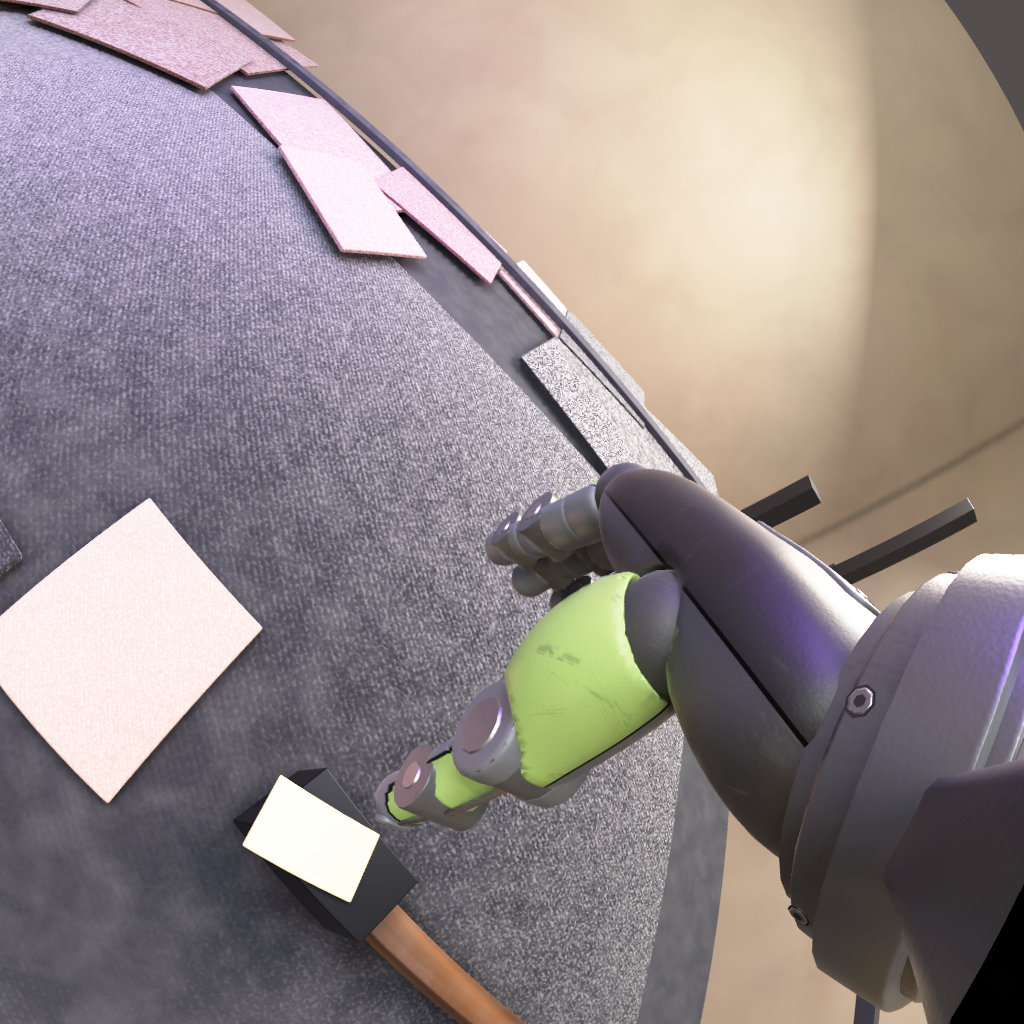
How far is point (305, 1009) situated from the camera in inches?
10.33

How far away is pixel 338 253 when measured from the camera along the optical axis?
719 millimetres

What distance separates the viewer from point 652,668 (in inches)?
3.31

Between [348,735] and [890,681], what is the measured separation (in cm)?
45.8

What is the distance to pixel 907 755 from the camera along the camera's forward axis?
0.037 meters

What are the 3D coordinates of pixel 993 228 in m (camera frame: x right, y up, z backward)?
(1.808, 1.064, -1.196)

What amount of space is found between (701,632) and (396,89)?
7.403 feet

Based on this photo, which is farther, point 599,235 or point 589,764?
point 599,235

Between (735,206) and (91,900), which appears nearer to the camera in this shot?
(91,900)

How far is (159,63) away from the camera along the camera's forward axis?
0.555 metres

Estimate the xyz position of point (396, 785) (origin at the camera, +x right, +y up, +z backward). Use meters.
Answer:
(-0.030, -0.070, -0.121)

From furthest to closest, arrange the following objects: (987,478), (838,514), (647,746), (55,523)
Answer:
(838,514)
(987,478)
(647,746)
(55,523)

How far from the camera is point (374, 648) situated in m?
0.488

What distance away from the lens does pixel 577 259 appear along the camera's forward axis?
1.839 m

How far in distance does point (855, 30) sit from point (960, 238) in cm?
84.9

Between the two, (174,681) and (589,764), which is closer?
(589,764)

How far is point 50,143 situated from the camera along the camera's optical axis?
1.261ft

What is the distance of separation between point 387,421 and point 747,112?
1.710 metres

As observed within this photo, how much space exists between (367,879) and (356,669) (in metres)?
0.197

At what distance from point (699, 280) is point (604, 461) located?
120.0cm

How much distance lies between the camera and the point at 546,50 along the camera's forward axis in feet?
4.458

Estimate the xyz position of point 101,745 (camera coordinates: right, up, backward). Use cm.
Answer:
(-28.8, -16.4, -26.8)

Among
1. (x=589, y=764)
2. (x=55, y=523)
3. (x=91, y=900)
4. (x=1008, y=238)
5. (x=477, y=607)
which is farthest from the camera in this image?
(x=1008, y=238)
